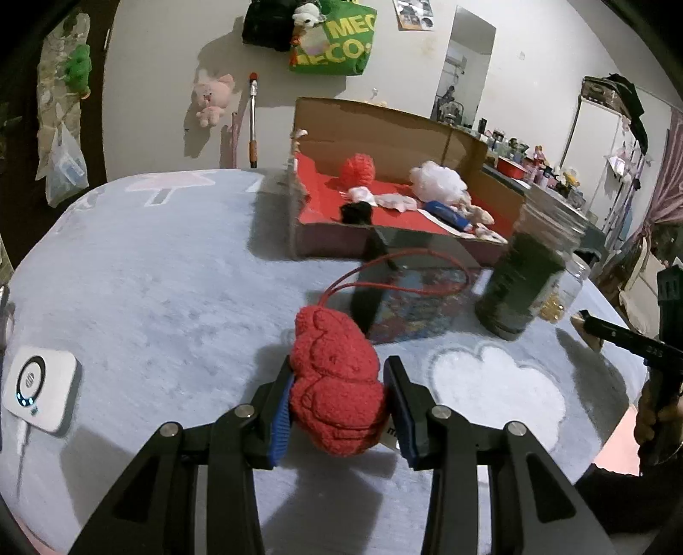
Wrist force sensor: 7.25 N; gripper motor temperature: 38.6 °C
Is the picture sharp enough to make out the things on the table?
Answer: Yes, the things on the table are clear enough to make out, though the image is a little soft.
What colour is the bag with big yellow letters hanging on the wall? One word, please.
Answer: Green
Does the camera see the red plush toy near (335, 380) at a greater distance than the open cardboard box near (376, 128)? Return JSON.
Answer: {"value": false}
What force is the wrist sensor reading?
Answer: 7.25 N
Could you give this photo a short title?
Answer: Gripper holding a soft toy
